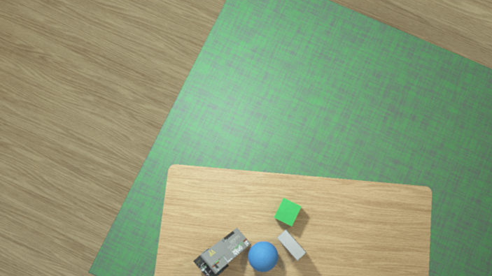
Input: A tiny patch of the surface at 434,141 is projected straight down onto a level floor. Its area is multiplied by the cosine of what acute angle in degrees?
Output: 0
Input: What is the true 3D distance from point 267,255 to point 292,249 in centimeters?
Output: 6.1
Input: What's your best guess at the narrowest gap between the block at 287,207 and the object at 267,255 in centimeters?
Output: 5.4
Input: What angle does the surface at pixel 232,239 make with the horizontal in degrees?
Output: 54
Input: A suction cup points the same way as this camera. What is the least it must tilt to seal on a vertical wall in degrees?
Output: 79
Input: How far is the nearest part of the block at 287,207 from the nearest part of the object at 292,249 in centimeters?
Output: 1.2
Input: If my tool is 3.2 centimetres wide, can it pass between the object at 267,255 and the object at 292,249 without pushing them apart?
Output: No
